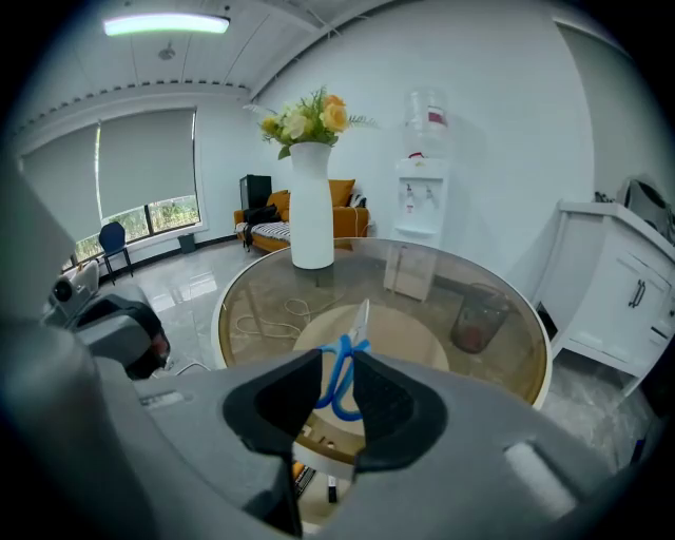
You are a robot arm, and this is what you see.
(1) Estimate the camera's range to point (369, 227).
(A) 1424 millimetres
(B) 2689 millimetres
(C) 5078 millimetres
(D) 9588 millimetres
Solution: (A)
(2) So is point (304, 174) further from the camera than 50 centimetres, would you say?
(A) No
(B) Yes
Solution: (A)
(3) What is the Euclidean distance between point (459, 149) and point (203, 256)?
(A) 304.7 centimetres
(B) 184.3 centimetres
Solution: (A)
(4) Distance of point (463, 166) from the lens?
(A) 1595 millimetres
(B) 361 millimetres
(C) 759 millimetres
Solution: (C)
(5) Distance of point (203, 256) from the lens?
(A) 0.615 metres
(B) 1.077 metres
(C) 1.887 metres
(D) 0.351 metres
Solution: (C)
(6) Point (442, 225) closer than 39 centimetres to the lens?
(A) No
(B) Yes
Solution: (A)
